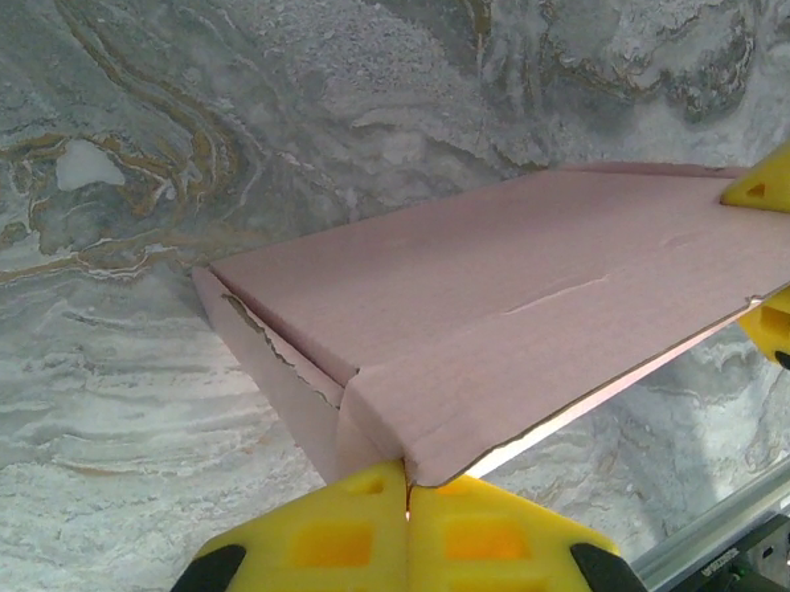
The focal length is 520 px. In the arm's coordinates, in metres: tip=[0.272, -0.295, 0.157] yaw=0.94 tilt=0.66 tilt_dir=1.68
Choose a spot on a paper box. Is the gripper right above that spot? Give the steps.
Paper box: pixel (436, 334)
Going straight down, the gripper lands at: (341, 448)
Gap right in the image ≈ 0.020 m
Gap up in the image ≈ 0.026 m
Image right, in the arm's axes = (cos(yaw), sin(yaw)) = (cos(0.94), sin(0.94)) = (0.590, 0.808)
Image up, in the arm's axes = (-sin(yaw), cos(yaw)) = (-0.808, 0.590)
Move = gap right × image right + gap up × image up = 0.020 × (0.590, 0.808) + 0.026 × (-0.808, 0.590) = (-0.009, 0.032) m
New position = tip + move = (0.272, -0.295) + (-0.009, 0.032) = (0.263, -0.263) m
Distance to move = √((-0.009)² + 0.032²) = 0.033 m
Lined up (within 0.02 m)? 0.033 ≥ 0.02, so no
